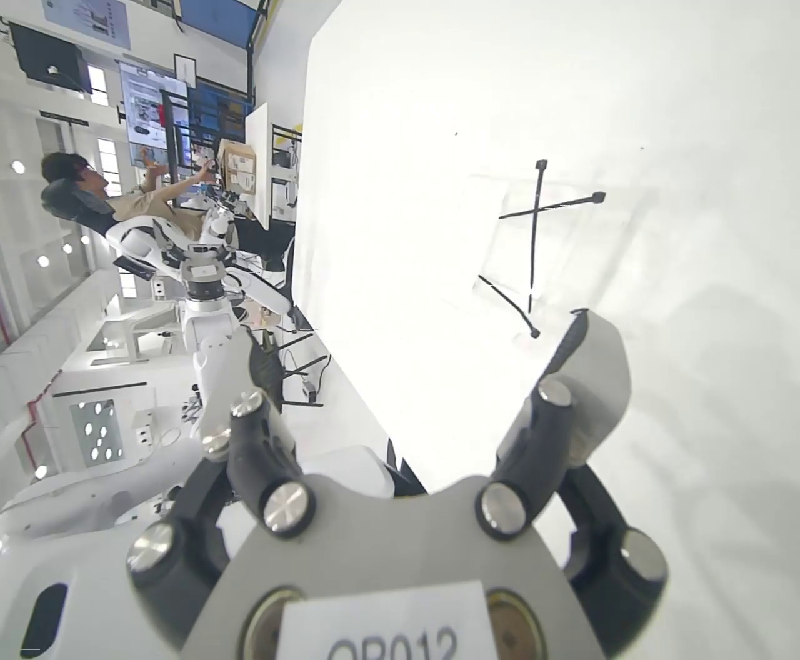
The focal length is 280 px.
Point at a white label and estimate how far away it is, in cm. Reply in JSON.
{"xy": [429, 622], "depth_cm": 4.3}
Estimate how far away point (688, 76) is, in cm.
13.5
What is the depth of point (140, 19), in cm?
321.3
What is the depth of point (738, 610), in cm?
12.1
